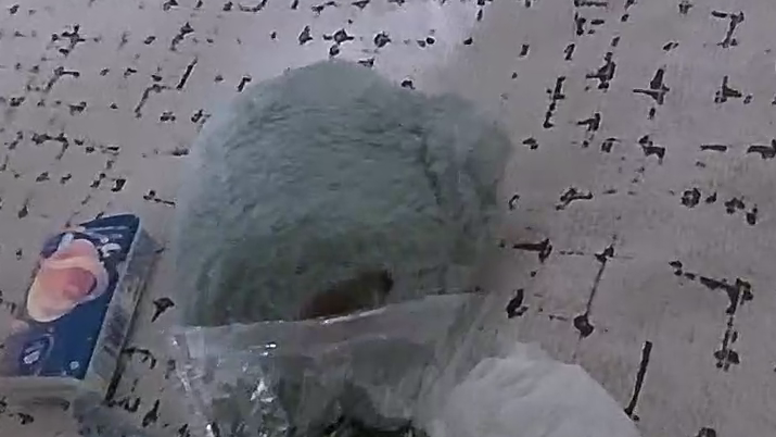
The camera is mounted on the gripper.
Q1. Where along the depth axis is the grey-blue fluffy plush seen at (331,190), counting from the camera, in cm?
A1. 19.6 cm.

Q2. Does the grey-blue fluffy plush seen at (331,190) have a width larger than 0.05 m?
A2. Yes.

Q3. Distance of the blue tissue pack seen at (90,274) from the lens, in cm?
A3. 29.4 cm.

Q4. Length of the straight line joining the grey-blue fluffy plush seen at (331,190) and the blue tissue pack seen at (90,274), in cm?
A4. 13.3 cm.

